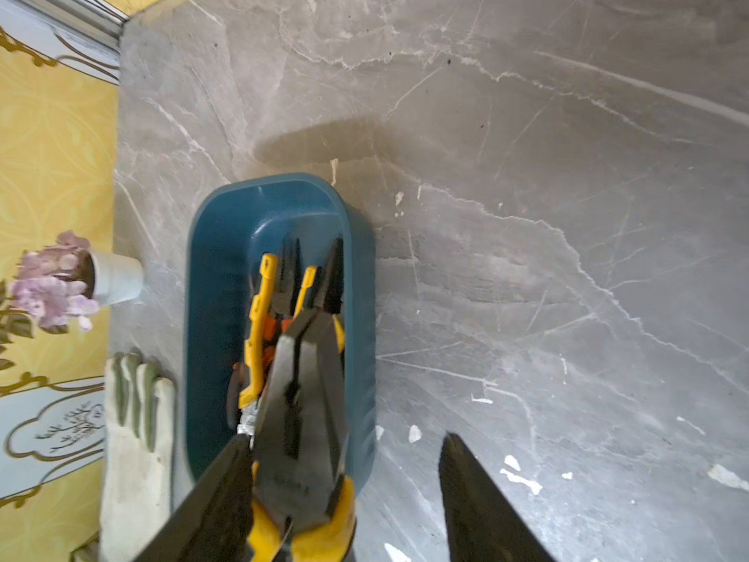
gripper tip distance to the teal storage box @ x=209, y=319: 0.249 metres
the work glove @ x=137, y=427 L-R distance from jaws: left: 0.247 metres
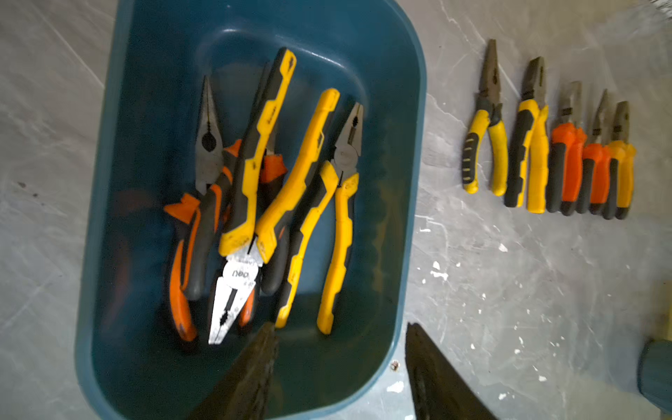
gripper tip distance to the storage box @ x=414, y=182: 0.102 metres
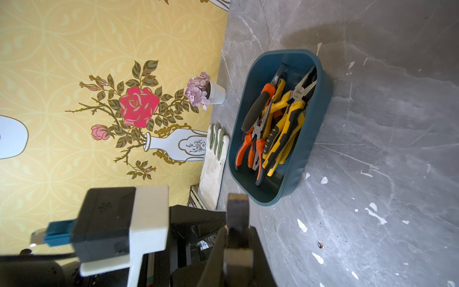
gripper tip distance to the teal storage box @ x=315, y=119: 0.209 metres
